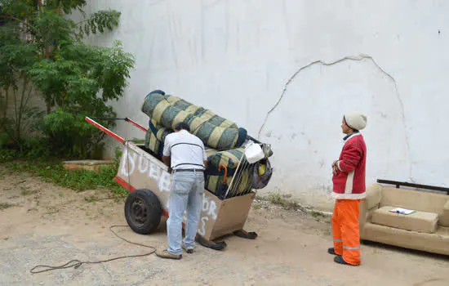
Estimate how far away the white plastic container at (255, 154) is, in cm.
476.6
